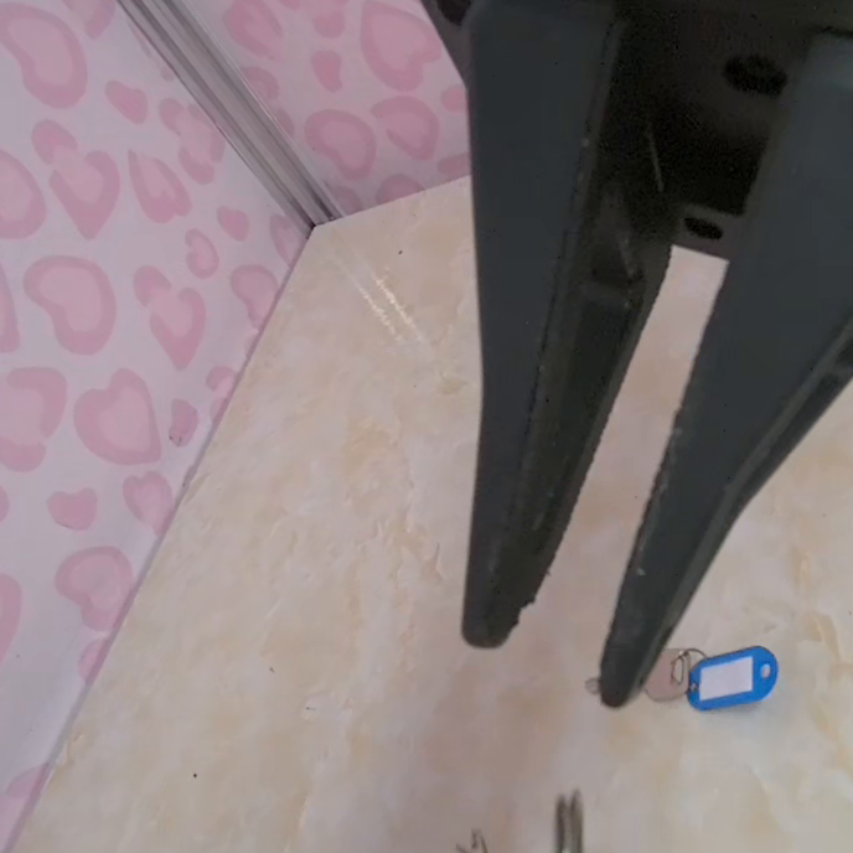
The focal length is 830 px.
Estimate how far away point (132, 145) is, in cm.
70.2
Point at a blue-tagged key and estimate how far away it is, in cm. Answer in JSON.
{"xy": [733, 680], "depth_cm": 36.0}
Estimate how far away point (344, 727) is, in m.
0.462
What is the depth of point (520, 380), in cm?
10.7
